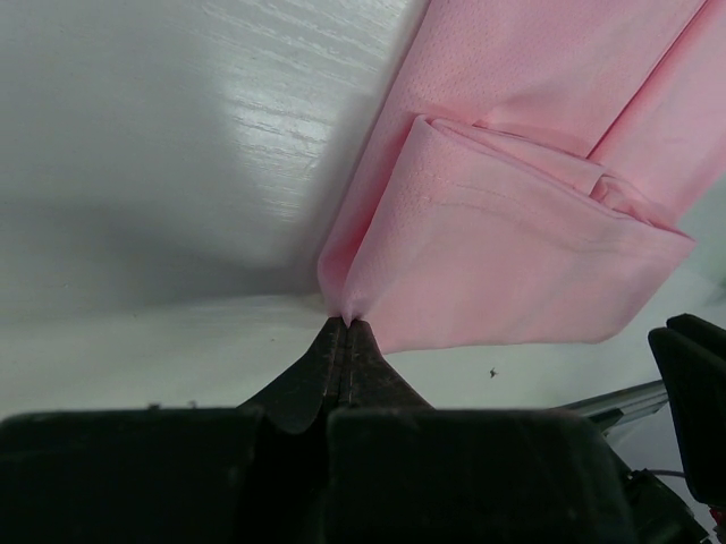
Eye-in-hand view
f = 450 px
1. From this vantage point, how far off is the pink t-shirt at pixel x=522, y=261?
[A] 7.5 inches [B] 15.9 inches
A
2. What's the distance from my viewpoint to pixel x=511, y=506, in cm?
3.0 centimetres
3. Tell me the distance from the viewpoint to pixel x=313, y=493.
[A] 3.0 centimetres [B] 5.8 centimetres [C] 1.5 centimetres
B
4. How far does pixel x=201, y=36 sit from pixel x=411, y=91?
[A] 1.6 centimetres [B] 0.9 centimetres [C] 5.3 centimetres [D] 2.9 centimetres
C
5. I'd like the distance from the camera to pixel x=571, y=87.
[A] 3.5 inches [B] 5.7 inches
B
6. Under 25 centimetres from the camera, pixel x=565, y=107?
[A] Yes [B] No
A
